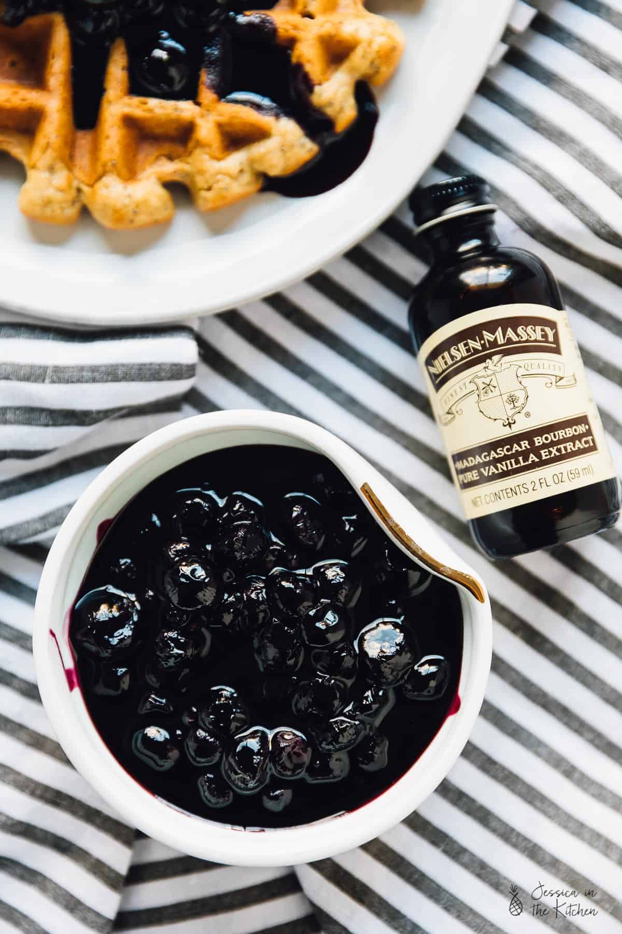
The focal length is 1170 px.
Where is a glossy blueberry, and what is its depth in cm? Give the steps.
Pixel: (106, 623)
Edge pixels: (102, 588), (111, 658)
Apparent size = sqrt((111 - 102)**2 + (658 - 588)**2) = 71 px
Actual size ~ 1.7 cm
Depth = focal length * actual size / apparent size = 1170 * 1.7 / 71 = 28.0 cm
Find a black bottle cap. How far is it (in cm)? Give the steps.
Pixel: (450, 199)
Edge pixels: (410, 209), (490, 189)
Apparent size = sqrt((490 - 410)**2 + (209 - 189)**2) = 82 px
Actual size ~ 2.3 cm
Depth = focal length * actual size / apparent size = 1170 * 2.3 / 82 = 32.8 cm
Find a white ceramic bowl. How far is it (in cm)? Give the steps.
Pixel: (79, 717)
Edge pixels: (115, 459), (369, 837)
Apparent size = sqrt((369 - 115)**2 + (837 - 459)**2) = 455 px
Actual size ~ 10.7 cm
Depth = focal length * actual size / apparent size = 1170 * 10.7 / 455 = 27.5 cm
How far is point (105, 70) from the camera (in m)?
0.33
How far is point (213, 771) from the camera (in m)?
0.28
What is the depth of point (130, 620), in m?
0.28
